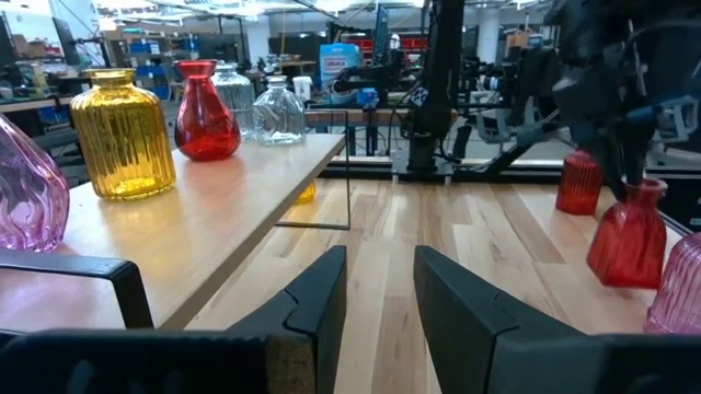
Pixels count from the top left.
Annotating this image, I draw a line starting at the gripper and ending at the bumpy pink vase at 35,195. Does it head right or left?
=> left
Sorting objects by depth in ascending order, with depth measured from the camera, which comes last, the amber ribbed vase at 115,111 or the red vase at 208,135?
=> the red vase
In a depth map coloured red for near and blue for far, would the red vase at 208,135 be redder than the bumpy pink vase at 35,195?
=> no
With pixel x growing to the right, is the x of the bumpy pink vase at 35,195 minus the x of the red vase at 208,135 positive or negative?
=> negative
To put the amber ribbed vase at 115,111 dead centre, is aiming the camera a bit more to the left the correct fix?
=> yes
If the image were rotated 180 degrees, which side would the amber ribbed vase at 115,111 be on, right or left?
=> right
